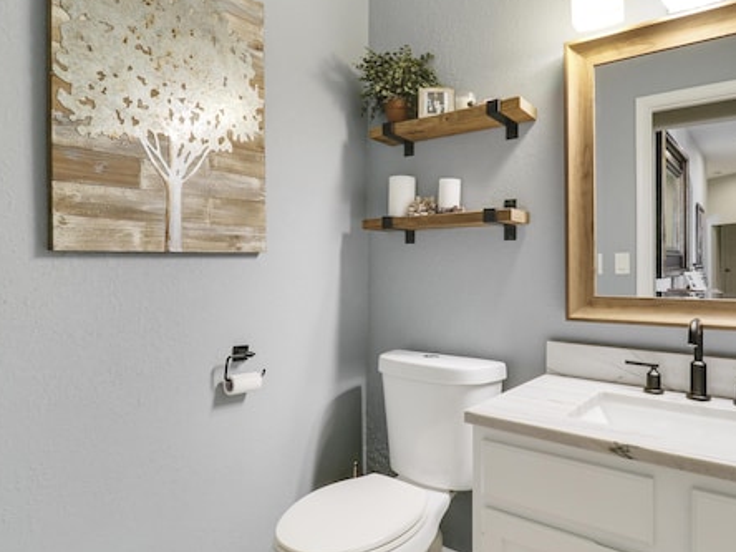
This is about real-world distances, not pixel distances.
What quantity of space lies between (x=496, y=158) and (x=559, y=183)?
246 millimetres

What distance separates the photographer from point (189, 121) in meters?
1.51

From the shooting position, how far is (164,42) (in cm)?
145

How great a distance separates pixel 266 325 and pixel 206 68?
82cm

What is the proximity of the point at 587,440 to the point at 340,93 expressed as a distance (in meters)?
1.55

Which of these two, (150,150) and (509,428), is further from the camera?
(150,150)

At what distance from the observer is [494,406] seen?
4.03 feet

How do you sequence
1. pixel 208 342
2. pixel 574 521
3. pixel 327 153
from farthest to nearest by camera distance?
pixel 327 153 → pixel 208 342 → pixel 574 521

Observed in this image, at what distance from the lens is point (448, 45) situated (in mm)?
1861

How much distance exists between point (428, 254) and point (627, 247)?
0.70 m

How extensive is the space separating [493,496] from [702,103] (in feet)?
3.94

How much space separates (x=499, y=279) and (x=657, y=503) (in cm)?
89

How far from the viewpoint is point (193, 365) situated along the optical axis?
5.08 feet

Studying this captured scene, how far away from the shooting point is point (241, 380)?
1.58 metres

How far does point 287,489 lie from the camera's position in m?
1.82

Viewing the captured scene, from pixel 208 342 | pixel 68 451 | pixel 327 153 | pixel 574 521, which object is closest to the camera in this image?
pixel 574 521

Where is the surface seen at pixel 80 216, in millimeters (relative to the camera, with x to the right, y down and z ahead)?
(-704, -147, 1303)

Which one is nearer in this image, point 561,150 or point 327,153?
point 561,150

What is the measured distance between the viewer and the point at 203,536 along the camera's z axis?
1571 millimetres

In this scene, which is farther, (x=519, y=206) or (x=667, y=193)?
(x=519, y=206)

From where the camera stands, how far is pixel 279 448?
1.79m

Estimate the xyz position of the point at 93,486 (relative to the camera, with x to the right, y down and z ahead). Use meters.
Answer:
(-0.70, 0.54, 1.36)

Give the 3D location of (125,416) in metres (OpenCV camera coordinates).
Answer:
(-0.65, 0.38, 1.41)
